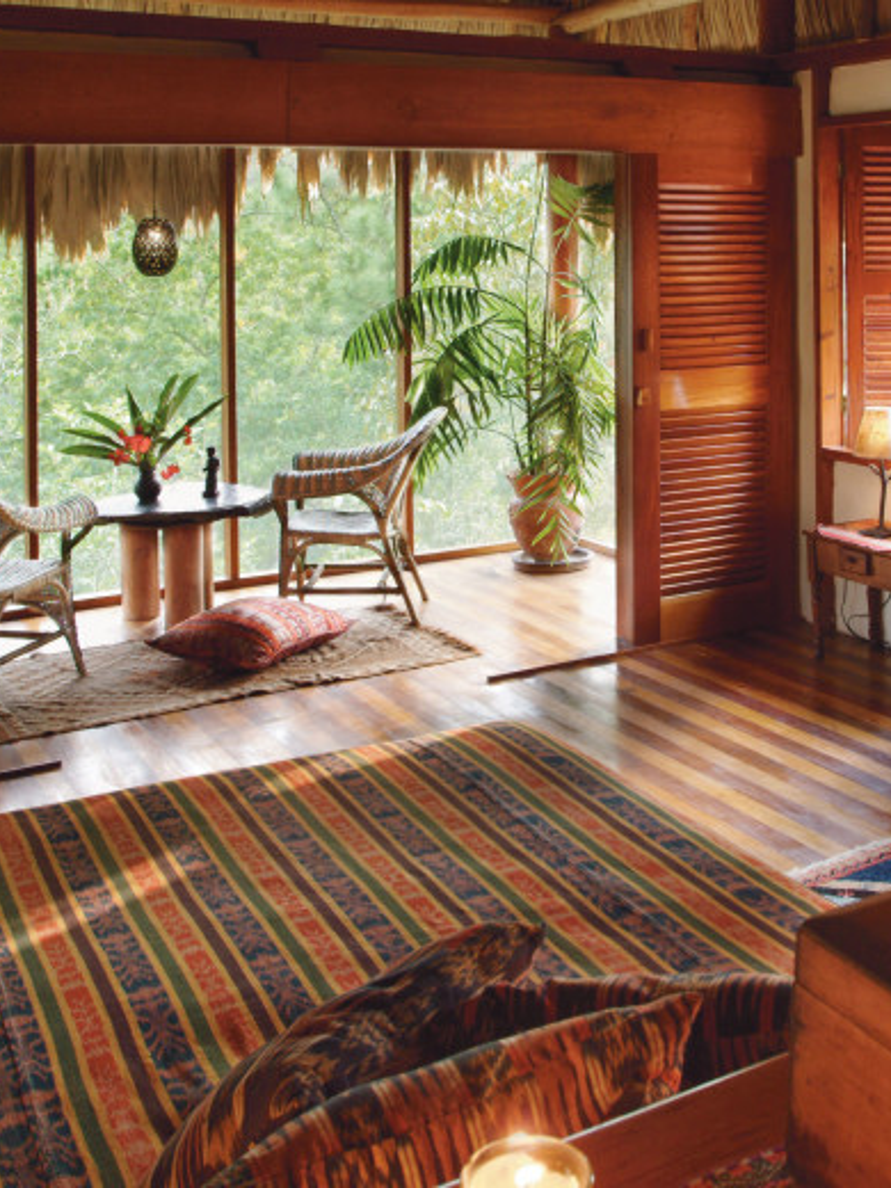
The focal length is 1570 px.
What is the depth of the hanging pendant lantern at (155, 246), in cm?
717.6
